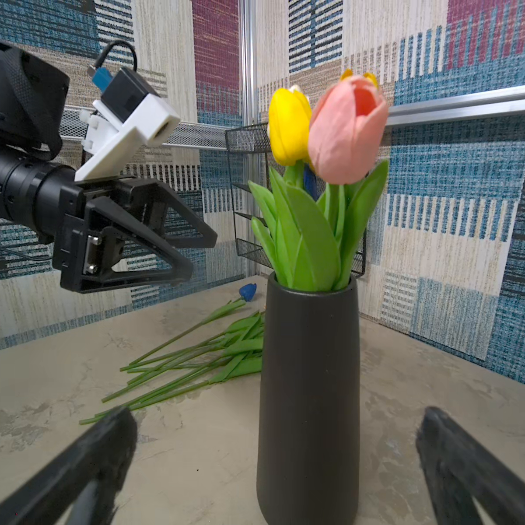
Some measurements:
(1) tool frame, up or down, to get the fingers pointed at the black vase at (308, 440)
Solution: Move down.
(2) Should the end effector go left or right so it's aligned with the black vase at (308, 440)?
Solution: For the black vase at (308, 440), it's right.
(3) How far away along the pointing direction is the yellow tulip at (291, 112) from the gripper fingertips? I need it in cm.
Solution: 14.1 centimeters more.
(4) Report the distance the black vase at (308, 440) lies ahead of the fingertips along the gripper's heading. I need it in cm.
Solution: About 8.1 centimeters, forward only.
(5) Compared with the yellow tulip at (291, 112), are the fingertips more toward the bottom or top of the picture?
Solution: The fingertips are nearer the bottom of the picture than the yellow tulip at (291, 112).
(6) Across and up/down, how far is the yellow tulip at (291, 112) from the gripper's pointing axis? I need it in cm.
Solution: Go 1.2 centimeters right and 8.1 centimeters up.
